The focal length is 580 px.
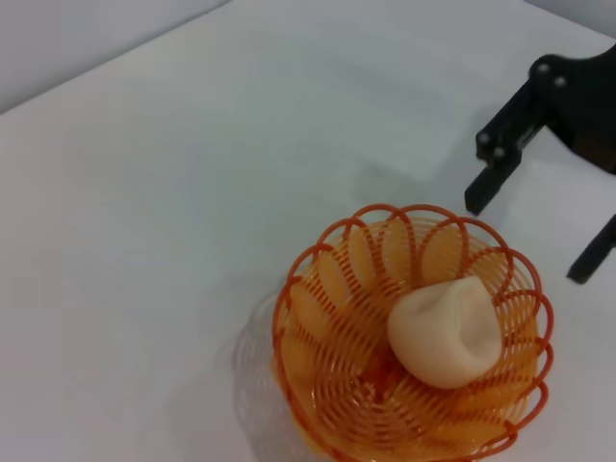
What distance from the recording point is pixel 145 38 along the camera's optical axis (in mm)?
521

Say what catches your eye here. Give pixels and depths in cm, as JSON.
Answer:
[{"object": "pastry", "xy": [446, 332], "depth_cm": 30.6}, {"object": "basket", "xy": [327, 351], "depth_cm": 32.1}]

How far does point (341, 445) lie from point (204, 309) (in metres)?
0.11

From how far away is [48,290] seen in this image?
32.6 cm

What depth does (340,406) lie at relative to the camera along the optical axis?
30.2cm

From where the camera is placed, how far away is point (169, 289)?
34.2cm

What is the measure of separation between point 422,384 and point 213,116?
26.6 centimetres

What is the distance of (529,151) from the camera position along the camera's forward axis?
1.718 ft

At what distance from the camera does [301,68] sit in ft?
1.79

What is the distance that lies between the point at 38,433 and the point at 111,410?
3.3 cm

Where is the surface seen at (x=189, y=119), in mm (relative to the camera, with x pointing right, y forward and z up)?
(-88, 458, 89)

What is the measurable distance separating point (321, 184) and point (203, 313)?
0.15 metres

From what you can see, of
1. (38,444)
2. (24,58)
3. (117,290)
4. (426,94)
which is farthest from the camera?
(426,94)

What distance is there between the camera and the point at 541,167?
510 mm

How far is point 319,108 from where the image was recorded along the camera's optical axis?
50.6 centimetres

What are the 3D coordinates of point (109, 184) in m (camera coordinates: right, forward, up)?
(-0.128, 0.392, 0.033)

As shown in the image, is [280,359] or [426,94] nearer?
[280,359]

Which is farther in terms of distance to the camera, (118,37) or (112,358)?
(118,37)
